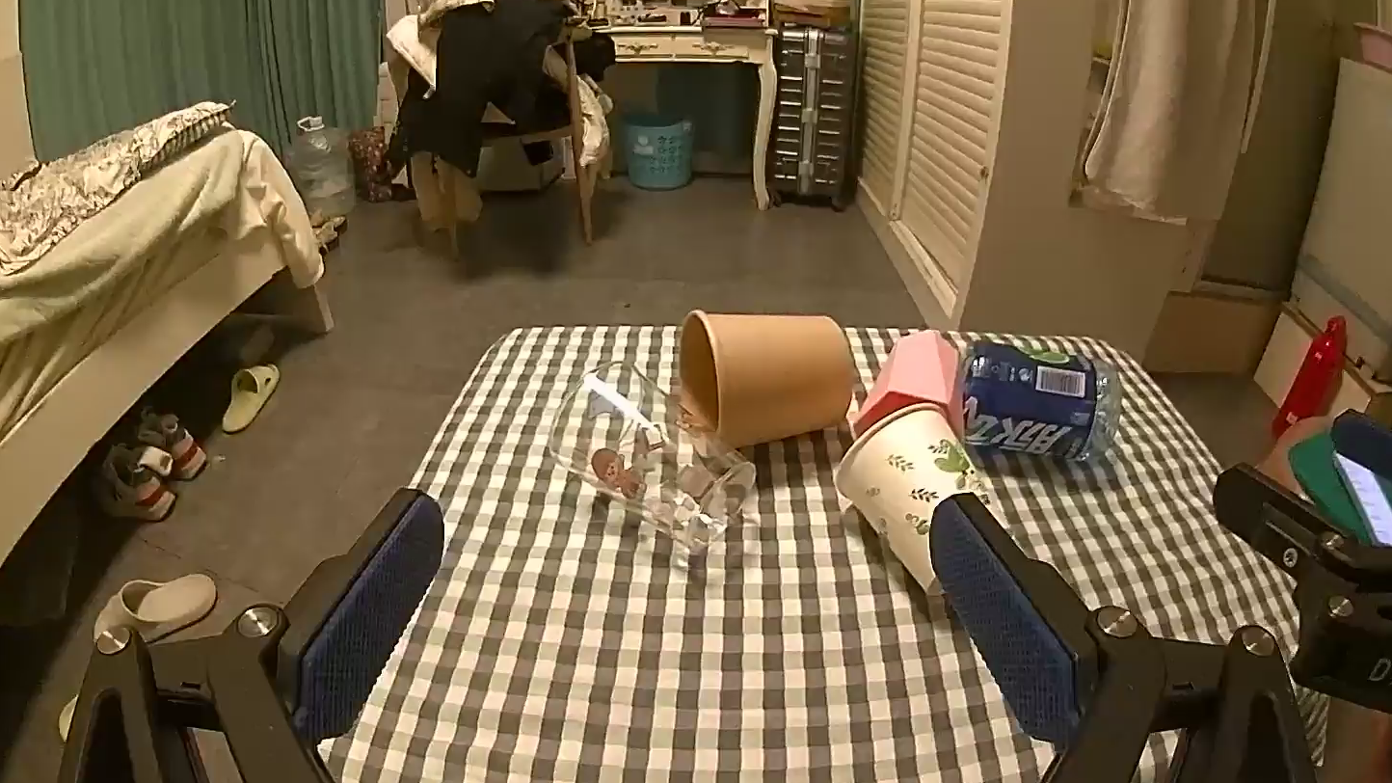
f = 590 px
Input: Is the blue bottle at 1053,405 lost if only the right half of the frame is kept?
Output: No
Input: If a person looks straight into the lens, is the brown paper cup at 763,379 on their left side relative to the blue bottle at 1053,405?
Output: No
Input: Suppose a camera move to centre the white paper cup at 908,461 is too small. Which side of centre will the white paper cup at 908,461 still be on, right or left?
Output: Right
